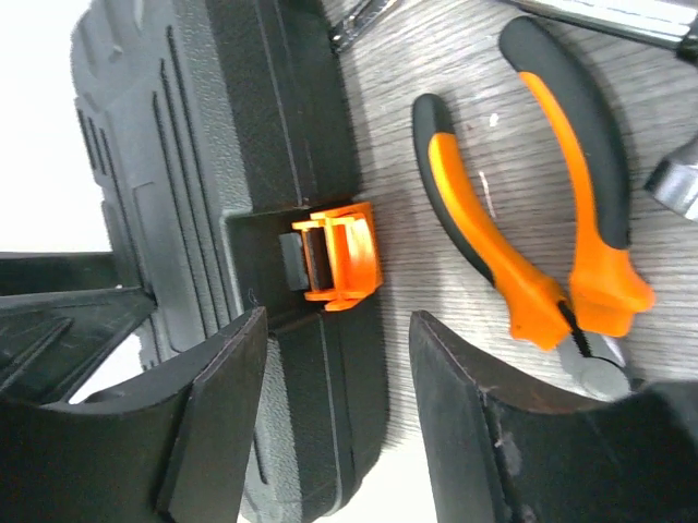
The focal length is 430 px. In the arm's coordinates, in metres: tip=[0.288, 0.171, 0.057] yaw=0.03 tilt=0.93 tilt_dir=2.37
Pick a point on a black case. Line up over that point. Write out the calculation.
Black case: pixel (212, 111)
Spot straight below the gripper: (364, 307)
Gap right in the image ≈ -0.036 m
Gap up in the image ≈ 0.069 m
Image right, in the arm's axes = (cos(yaw), sin(yaw)) = (cos(0.03), sin(0.03)) = (1.000, 0.030)
Image up, in the arm's axes = (-sin(yaw), cos(yaw)) = (-0.030, 1.000)
Move = gap right · image right + gap up · image up = -0.036 · (1.000, 0.030) + 0.069 · (-0.030, 1.000) = (-0.038, 0.068) m
Target = tip + move = (0.288, 0.171) + (-0.038, 0.068) = (0.250, 0.239) m
Distance to move = √((-0.038)² + 0.068²) = 0.078 m
Lined up to begin with (within 0.02 m)? 0.078 ≥ 0.02, so no
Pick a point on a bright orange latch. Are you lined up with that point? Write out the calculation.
Bright orange latch: pixel (350, 229)
Spot straight below the gripper: (364, 307)
Gap right in the image ≈ -0.006 m
Gap up in the image ≈ 0.029 m
Image right, in the arm's axes = (cos(yaw), sin(yaw)) = (cos(0.03), sin(0.03)) = (1.000, 0.030)
Image up, in the arm's axes = (-sin(yaw), cos(yaw)) = (-0.030, 1.000)
Move = gap right · image right + gap up · image up = -0.006 · (1.000, 0.030) + 0.029 · (-0.030, 1.000) = (-0.007, 0.029) m
Target = tip + move = (0.288, 0.171) + (-0.007, 0.029) = (0.281, 0.200) m
Distance to move = √((-0.007)² + 0.029²) = 0.030 m
Lined up (within 0.02 m)? 0.030 ≥ 0.02, so no
